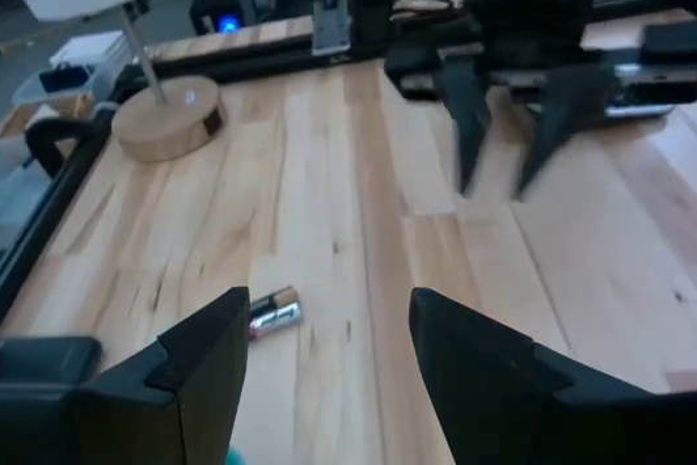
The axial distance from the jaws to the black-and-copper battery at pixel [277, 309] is 17.9cm.
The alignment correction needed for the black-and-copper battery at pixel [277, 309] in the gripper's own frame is 2.3cm to the left and 10.4cm down.
